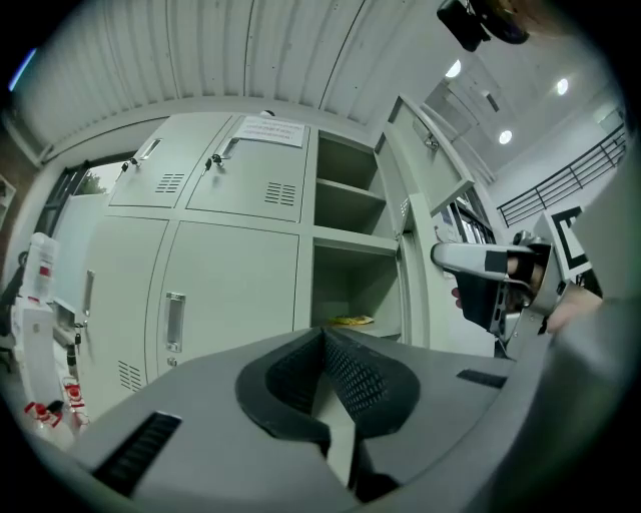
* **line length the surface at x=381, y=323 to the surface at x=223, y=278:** 504 mm
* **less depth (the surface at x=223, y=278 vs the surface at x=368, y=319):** the surface at x=223, y=278
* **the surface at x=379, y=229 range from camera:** 566 mm
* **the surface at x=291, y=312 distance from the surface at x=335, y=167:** 633 mm
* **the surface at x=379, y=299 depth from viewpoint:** 526 mm
